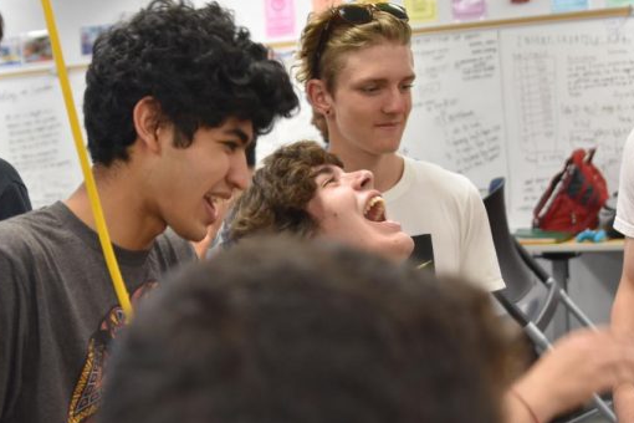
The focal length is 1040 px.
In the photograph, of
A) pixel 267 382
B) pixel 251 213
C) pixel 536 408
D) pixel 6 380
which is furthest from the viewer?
pixel 251 213

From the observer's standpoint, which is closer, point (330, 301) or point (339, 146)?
point (330, 301)

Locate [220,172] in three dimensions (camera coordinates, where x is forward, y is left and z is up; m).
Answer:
(1.46, 0.14, 0.05)

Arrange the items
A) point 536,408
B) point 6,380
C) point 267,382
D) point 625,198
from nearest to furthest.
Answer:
1. point 267,382
2. point 536,408
3. point 6,380
4. point 625,198

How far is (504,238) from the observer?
4.15 m

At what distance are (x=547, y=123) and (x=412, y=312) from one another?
5581 millimetres

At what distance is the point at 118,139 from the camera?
1.48 m

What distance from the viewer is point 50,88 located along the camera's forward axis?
7376mm

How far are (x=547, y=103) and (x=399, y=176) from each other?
3888 millimetres

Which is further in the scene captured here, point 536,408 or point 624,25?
point 624,25

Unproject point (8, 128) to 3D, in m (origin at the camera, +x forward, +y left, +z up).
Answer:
(7.60, 2.26, 0.60)

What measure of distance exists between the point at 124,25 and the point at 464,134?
481cm

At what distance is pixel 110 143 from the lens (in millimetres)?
1494

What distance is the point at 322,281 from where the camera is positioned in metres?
0.52

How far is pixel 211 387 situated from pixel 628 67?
5.54 meters

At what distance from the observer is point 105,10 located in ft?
23.5

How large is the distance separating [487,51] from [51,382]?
5017 mm

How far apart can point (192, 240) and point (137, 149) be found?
0.16m

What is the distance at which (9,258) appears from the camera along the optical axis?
1.32m

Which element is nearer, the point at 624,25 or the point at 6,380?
the point at 6,380

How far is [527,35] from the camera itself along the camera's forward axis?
5933 mm

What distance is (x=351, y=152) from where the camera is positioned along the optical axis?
7.35 ft

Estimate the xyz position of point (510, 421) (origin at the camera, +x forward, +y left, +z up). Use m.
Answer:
(0.59, -0.11, -0.12)
